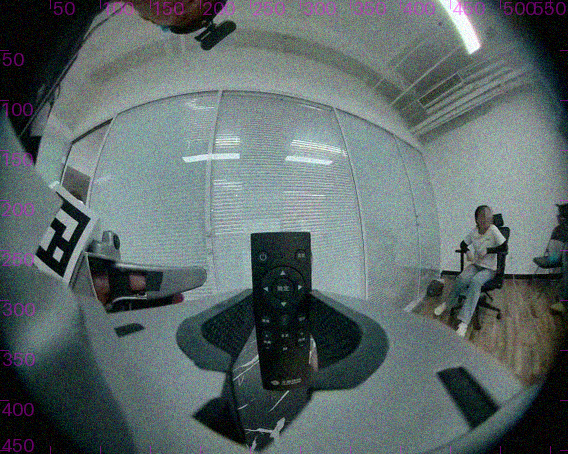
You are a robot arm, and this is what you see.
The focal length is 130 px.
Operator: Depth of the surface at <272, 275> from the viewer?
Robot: 0.098 meters
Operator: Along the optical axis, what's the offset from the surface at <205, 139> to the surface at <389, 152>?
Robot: 0.495 meters
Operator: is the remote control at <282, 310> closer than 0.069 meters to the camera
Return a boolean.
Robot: false
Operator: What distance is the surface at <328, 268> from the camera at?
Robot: 0.875 meters
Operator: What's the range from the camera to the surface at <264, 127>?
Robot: 0.875 meters
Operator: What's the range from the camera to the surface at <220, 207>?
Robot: 0.740 meters
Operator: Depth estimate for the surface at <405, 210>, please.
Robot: 1.179 meters
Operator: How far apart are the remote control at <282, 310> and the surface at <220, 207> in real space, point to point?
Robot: 0.764 meters
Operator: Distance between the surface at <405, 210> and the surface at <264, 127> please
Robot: 1.617 meters
